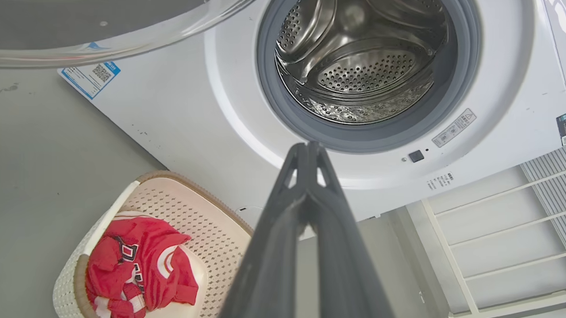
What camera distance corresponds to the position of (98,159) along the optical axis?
0.563 metres

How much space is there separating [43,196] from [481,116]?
72.0cm

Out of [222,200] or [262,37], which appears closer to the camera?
[262,37]

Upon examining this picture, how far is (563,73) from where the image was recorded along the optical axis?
358 mm

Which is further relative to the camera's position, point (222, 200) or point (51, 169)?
point (222, 200)

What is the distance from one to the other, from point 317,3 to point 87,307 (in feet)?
2.448

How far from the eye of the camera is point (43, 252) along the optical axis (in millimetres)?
452

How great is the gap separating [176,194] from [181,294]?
0.192 m

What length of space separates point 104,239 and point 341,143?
408mm

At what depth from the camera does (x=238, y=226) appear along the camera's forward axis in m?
0.574

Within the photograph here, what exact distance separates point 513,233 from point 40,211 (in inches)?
86.46

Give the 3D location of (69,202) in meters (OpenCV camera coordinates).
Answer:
(-0.349, 0.070, 0.502)

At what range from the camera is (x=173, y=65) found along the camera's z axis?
47.3cm

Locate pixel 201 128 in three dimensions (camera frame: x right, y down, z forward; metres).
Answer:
(-0.151, -0.059, 0.546)

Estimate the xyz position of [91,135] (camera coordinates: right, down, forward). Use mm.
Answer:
(-364, -47, 571)

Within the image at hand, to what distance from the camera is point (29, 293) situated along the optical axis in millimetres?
424

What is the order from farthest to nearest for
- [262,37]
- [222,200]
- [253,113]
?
[222,200]
[253,113]
[262,37]

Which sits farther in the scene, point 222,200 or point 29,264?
point 222,200

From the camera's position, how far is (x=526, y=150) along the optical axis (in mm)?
439

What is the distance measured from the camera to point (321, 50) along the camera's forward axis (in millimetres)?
793

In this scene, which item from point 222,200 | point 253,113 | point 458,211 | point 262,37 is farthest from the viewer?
point 458,211

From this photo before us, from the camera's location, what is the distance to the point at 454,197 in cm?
175.4

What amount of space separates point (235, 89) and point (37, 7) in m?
0.298
